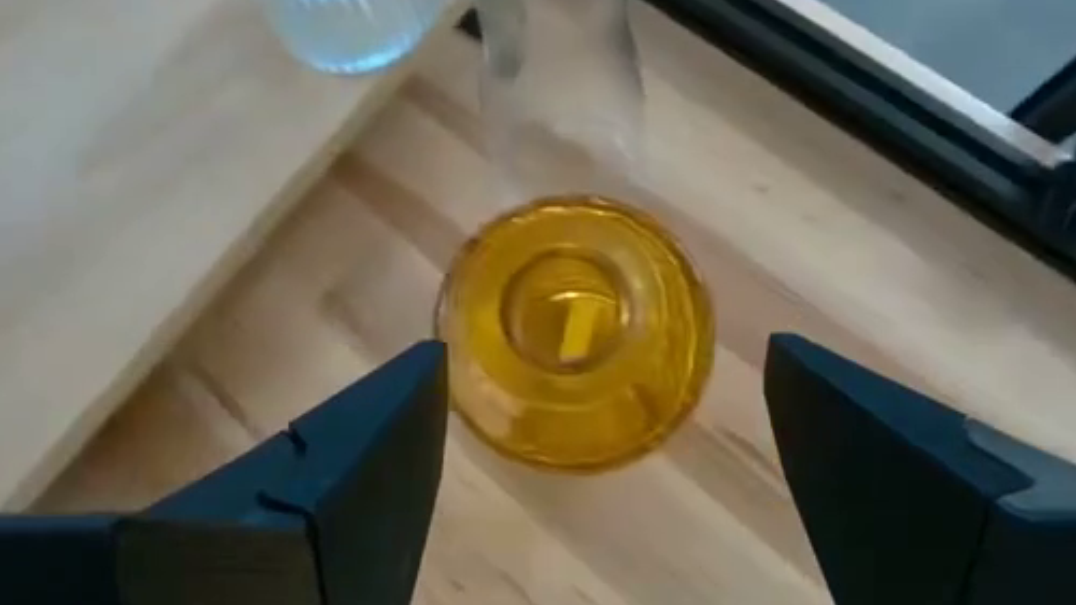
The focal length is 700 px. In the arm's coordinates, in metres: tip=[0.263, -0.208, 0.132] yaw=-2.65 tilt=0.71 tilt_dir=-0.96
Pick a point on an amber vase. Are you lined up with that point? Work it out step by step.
Amber vase: pixel (575, 328)
Going straight down, the gripper lands at: (613, 405)
Error right in the picture ≈ -0.008 m
Error up in the picture ≈ 0.015 m
Picture right, in the arm's axes = (cos(yaw), sin(yaw)) = (cos(-2.65), sin(-2.65)) = (-0.882, -0.472)
Picture up, in the arm's axes = (-sin(yaw), cos(yaw)) = (0.472, -0.882)
Move = error right · picture right + error up · picture up = -0.008 · (-0.882, -0.472) + 0.015 · (0.472, -0.882) = (0.014, -0.009) m
Target = tip + move = (0.263, -0.208) + (0.014, -0.009) = (0.277, -0.217) m
Distance to move = √(0.014² + (-0.009)²) = 0.017 m
Lined up (within 0.02 m)? 0.017 < 0.02, so yes
